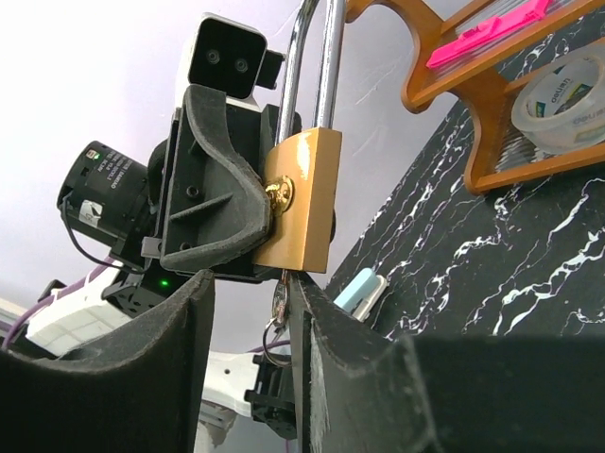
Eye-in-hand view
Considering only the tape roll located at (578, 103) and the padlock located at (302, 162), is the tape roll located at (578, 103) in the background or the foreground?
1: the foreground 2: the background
2
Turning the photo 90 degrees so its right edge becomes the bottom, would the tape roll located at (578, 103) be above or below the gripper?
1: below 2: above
1
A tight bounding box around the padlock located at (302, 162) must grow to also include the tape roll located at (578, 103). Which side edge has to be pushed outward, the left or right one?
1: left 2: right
2
